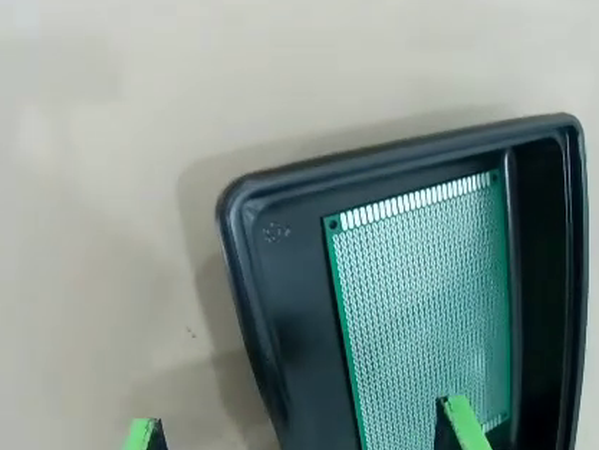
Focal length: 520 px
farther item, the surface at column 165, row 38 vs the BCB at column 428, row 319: the BCB at column 428, row 319
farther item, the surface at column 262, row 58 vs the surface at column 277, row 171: the surface at column 262, row 58
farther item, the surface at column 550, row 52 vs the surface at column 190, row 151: the surface at column 550, row 52
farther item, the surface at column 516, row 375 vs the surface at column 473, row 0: the surface at column 516, row 375
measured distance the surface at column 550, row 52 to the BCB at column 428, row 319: 13 cm
